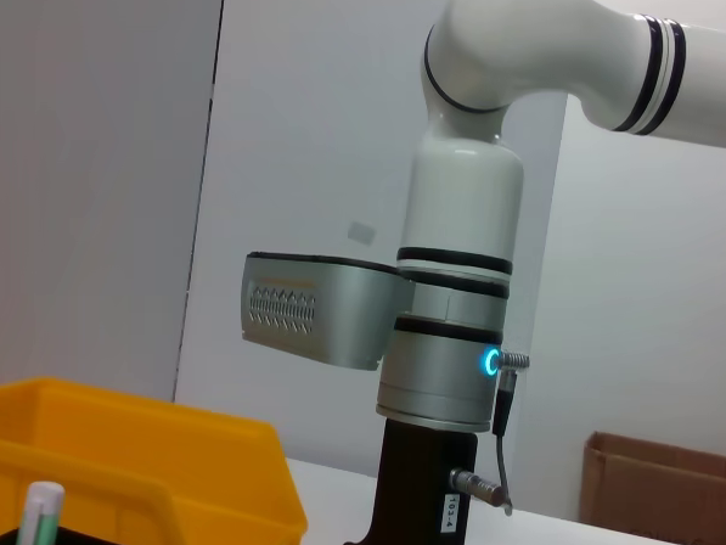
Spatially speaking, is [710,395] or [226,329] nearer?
[226,329]

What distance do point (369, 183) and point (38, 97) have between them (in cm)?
36.0

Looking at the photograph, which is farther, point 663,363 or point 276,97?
point 663,363

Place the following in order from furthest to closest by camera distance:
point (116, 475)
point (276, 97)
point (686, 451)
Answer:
point (686, 451), point (276, 97), point (116, 475)

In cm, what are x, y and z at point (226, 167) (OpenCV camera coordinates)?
(-16.0, -12.3, 87.0)

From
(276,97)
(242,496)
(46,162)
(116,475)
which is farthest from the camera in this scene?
(276,97)

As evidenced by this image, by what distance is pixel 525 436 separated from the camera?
2650mm

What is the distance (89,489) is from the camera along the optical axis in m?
0.379

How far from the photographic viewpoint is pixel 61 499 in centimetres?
32.3

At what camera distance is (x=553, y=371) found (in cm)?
262.6

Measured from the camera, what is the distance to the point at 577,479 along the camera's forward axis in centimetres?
261.8

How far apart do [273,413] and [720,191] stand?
2139 mm

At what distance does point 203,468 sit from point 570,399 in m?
2.299

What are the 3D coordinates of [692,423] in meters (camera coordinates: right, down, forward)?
(1.122, 0.517, 2.549)

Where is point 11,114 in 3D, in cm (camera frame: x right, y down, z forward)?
(-26.6, -11.9, 56.6)

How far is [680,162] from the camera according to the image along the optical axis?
2.521 m

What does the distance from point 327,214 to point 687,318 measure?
2.059 metres

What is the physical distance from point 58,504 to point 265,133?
0.599 metres

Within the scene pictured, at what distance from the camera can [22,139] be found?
22.87 inches

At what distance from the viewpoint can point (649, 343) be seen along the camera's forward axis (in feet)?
8.422

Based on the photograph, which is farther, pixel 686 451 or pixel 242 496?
pixel 686 451

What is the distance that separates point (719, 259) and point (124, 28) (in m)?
2.316

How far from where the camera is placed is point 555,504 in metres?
2.632
